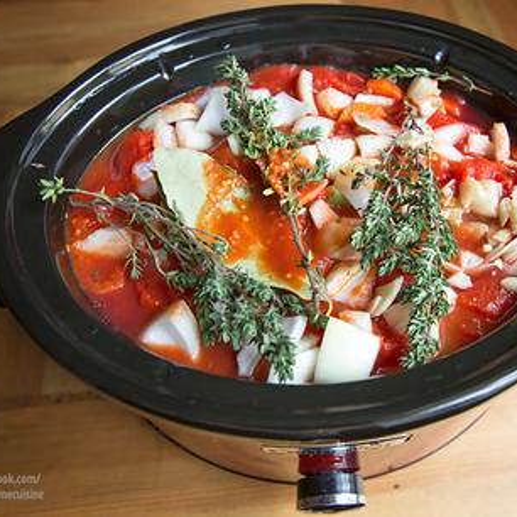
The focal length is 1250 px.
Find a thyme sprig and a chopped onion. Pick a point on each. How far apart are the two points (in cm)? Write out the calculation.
Thyme sprig: at (195, 272), depth: about 64.9 cm
Chopped onion: at (345, 353), depth: about 62.8 cm
Offset in the image plane: about 8.8 cm
Depth offset = 64.9 - 62.8 = 2.1 cm
Straight-line distance = sqrt(offset in the image plane^2 + depth offset^2) = sqrt(8.8^2 + 2.1^2) = 9.0 cm
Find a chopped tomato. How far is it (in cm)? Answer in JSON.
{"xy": [487, 296], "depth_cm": 66.4}
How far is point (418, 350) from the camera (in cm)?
60.9
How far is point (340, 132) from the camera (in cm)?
73.8
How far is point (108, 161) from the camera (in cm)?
73.6
